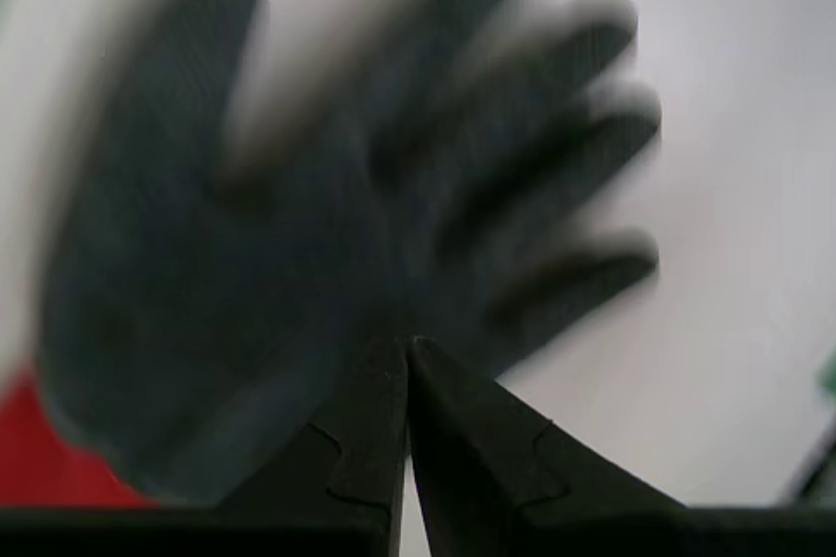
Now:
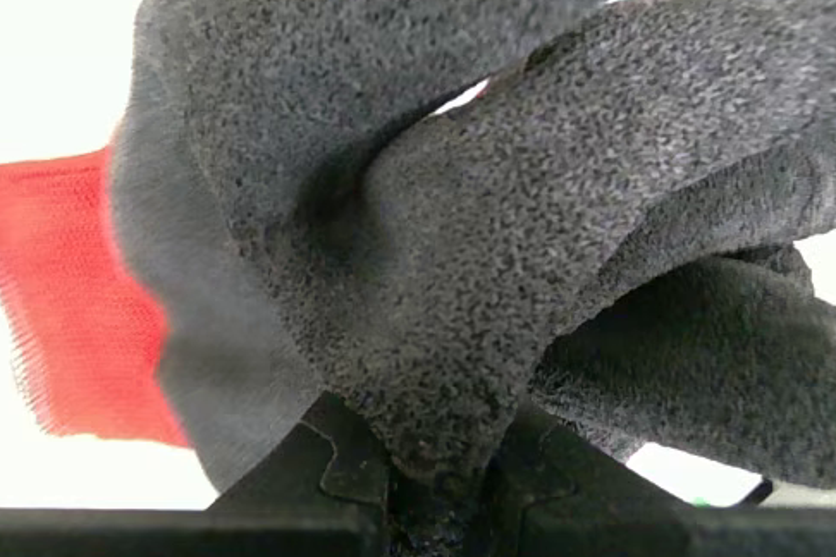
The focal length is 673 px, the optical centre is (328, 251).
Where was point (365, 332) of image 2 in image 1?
moved
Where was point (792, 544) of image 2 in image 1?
on the gripper
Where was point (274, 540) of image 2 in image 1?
on the gripper
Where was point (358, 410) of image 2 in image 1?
on the gripper
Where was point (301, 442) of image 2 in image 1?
on the gripper
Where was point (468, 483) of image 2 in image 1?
on the gripper
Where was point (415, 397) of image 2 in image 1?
on the gripper
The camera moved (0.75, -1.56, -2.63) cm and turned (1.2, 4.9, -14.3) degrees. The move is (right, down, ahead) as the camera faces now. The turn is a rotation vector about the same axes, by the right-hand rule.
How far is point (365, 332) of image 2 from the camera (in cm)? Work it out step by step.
Same point in image 1: it moved, so can't triangulate
Depth by eye ≈ 9.1 cm
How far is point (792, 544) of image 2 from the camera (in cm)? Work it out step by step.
Same point in image 1: it moves with the camera, so can't triangulate
Depth by eye ≈ 3.2 cm
